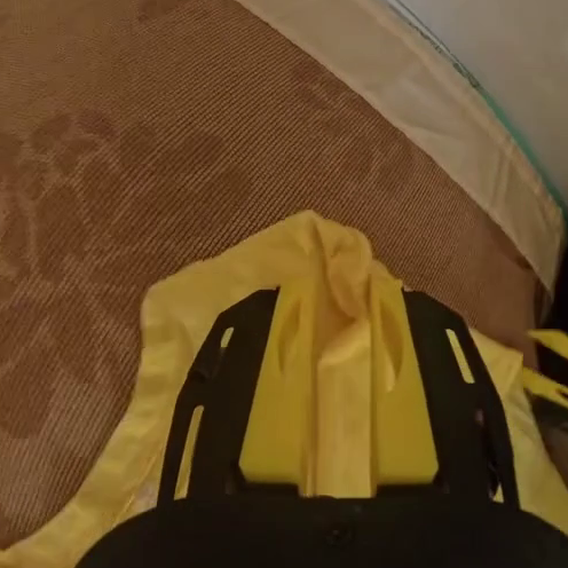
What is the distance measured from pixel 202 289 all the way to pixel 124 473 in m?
0.127

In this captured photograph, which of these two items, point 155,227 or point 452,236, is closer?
point 155,227

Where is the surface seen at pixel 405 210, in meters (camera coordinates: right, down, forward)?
(0.107, -0.066, 0.269)

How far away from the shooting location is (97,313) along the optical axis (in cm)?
18.1

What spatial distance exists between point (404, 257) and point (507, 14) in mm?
343

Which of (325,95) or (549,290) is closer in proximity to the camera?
(325,95)

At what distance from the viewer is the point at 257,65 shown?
231 millimetres

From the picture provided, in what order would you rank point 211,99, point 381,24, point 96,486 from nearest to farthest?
1. point 96,486
2. point 211,99
3. point 381,24

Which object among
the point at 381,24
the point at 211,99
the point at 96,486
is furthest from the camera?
the point at 381,24

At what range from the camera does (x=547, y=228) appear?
37.0 centimetres

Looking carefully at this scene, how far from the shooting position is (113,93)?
19.1 cm

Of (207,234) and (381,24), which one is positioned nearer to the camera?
(207,234)

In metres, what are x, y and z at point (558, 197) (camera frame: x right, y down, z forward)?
(0.445, -0.147, 0.396)

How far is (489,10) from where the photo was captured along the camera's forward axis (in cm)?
25.3

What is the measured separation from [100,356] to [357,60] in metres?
0.328

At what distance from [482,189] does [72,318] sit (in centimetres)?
40.0

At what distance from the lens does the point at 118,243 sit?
18.9 centimetres

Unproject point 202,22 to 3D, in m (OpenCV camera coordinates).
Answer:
(-0.078, -0.213, 0.216)

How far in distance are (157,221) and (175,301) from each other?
0.051 metres

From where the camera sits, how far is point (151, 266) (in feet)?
0.640

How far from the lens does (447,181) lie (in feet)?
0.963

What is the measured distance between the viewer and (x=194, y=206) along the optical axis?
0.207 meters

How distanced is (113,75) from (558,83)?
1.630ft
